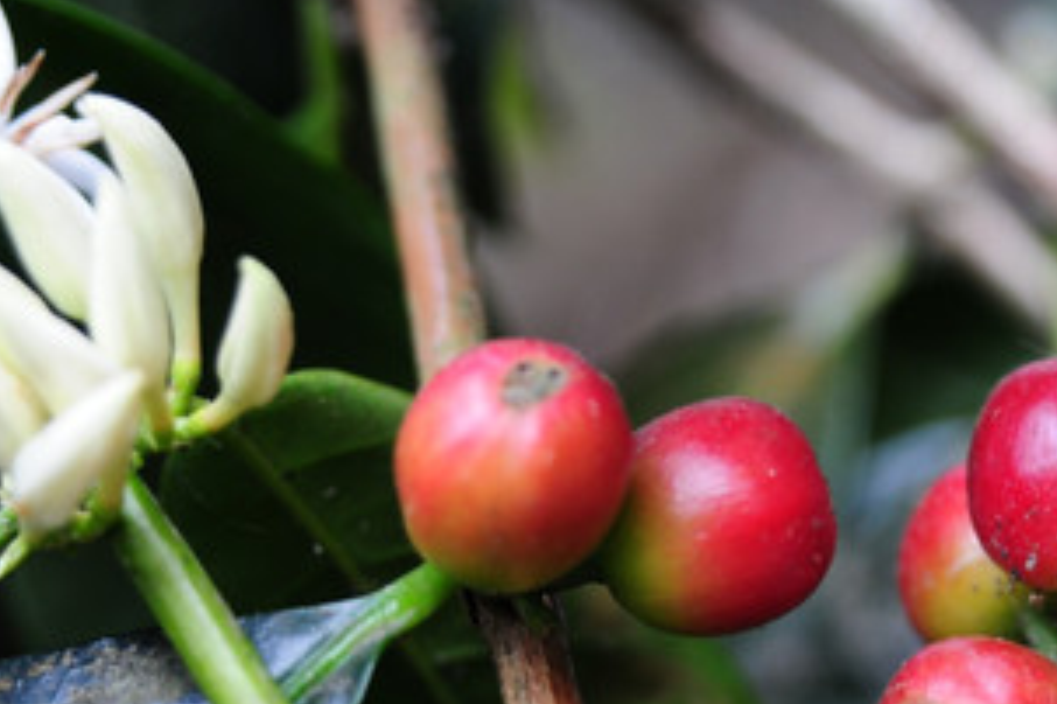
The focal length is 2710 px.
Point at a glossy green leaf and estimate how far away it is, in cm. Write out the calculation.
Pixel: (295, 492)
Opposite edges: (204, 565), (404, 401)
Size in the image = √((404 − 204)² + (565 − 401)²) = 259 px
True size ≈ 1.7 cm
Distance = focal length × true size ÷ size in the image = 2710 × 1.7 ÷ 259 = 17.8 cm
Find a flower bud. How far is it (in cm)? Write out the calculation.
Pixel: (159, 208)
Opposite edges: (120, 99), (197, 355)
Size in the image = √((197 − 120)² + (355 − 99)²) = 267 px
True size ≈ 1.6 cm
Distance = focal length × true size ÷ size in the image = 2710 × 1.6 ÷ 267 = 16.2 cm
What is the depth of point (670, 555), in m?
0.161
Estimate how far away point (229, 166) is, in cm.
20.5
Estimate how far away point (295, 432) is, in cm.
17.9
